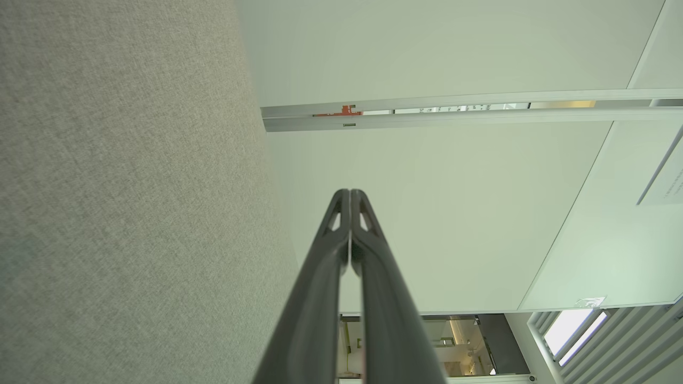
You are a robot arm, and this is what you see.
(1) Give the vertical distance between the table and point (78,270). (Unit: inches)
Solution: 0 in
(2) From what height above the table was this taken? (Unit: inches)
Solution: 6 in
